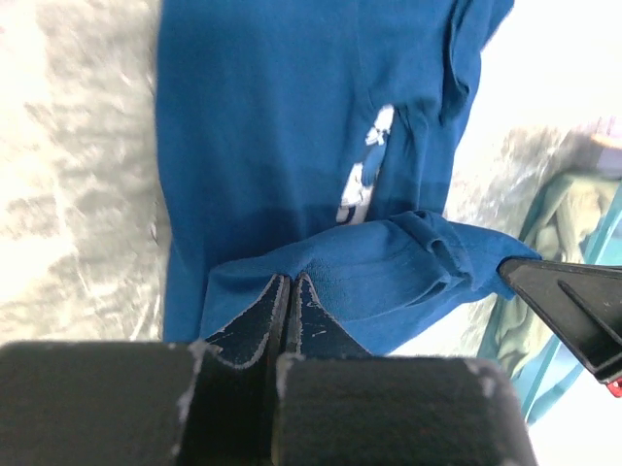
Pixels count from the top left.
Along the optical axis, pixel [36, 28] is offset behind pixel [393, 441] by 10 cm.
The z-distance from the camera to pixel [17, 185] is 14 cm.
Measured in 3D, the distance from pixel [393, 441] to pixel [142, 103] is 16 cm.
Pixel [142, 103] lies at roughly 15 cm from the camera.
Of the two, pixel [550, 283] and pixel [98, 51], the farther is pixel [550, 283].
